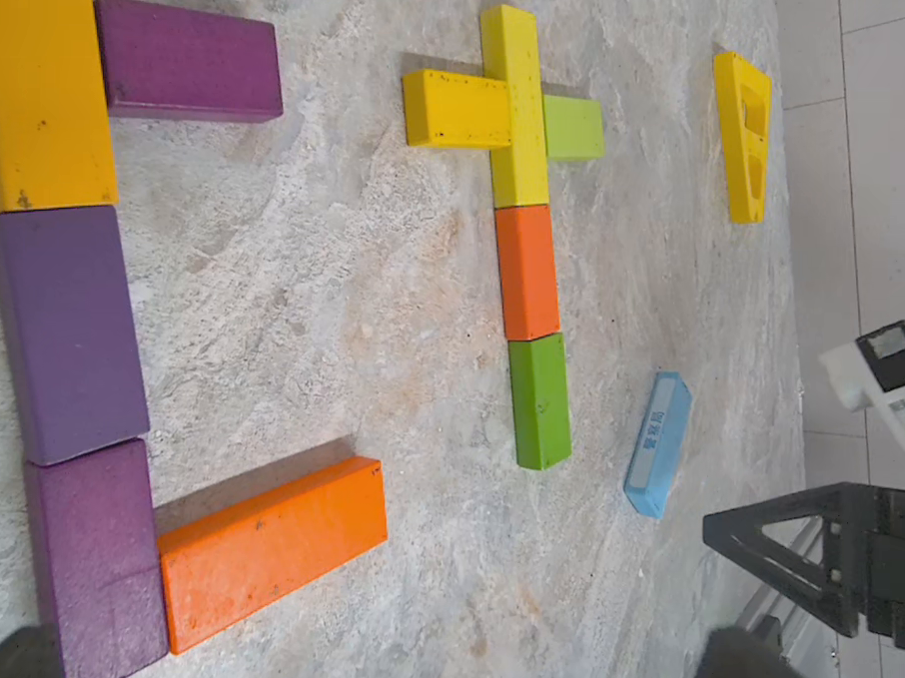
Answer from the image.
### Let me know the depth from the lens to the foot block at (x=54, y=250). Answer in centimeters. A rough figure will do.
17 cm

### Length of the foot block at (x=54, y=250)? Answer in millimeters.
58 mm

